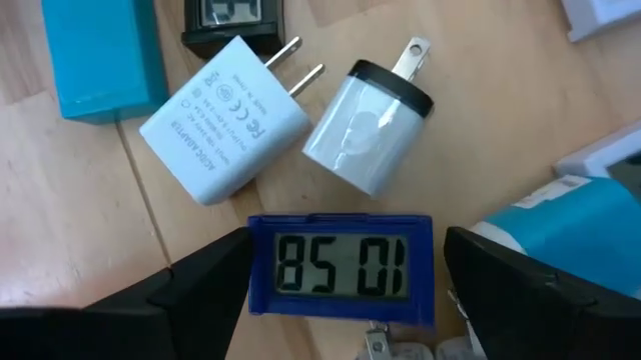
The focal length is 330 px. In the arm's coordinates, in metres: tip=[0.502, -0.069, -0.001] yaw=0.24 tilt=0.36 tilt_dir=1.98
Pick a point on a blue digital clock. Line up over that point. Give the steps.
Blue digital clock: at (340, 269)
Where the gripper would land: (353, 239)
Error right in the picture ≈ -0.004 m
Error up in the picture ≈ -0.008 m
Picture right, in the arm's axes = (cos(yaw), sin(yaw)) = (cos(0.24), sin(0.24)) = (0.971, 0.238)
Picture up, in the arm's axes = (-sin(yaw), cos(yaw)) = (-0.238, 0.971)
Move = error right × picture right + error up × picture up = -0.004 × (0.971, 0.238) + (-0.008) × (-0.238, 0.971) = (-0.002, -0.009) m
Goal = tip + move = (0.502, -0.069) + (-0.002, -0.009) = (0.500, -0.078) m
Distance to move = √((-0.002)² + (-0.009)²) = 0.009 m
Already lined up (within 0.02 m)? 0.009 < 0.02, so yes
